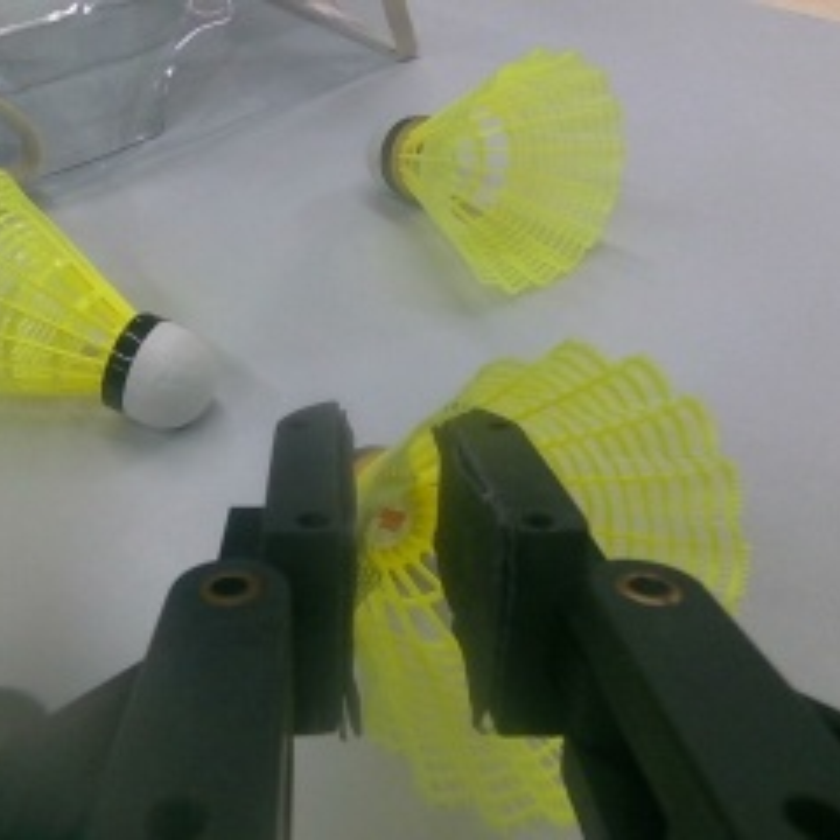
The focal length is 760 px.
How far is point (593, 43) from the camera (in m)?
0.338
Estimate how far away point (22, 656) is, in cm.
15.9
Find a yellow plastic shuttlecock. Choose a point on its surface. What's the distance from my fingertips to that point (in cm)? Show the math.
Where the fingertips would meet: pixel (385, 463), depth ≈ 11.2 cm
Yellow plastic shuttlecock: pixel (509, 166), depth ≈ 23.7 cm
Ahead = object depth − fingertip depth = 23.7 − 11.2 = 12.5 cm
Right of the fingertips ≈ 4.9 cm
Down from the fingertips ≈ -8.5 cm
Straight-line distance = √(ahead² + right² + down²) = √(12.5² + 4.9² + (-8.5)²) = 15.9 cm
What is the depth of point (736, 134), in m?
0.272
